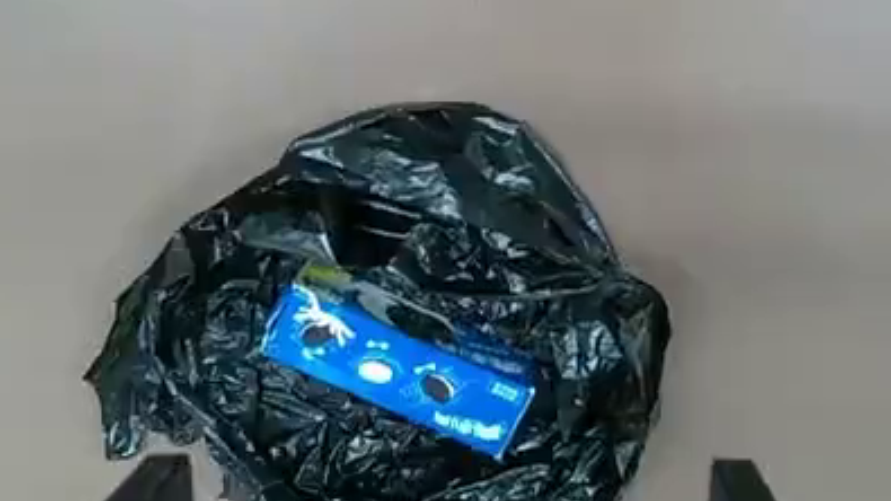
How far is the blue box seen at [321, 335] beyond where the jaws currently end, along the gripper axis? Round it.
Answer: Roughly 40 cm.
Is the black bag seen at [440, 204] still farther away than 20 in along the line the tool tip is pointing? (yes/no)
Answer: No.
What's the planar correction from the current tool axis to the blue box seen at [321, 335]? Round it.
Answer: Go 12 cm to the left and 10 cm down.
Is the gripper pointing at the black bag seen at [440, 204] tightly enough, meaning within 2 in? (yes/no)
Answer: Yes.
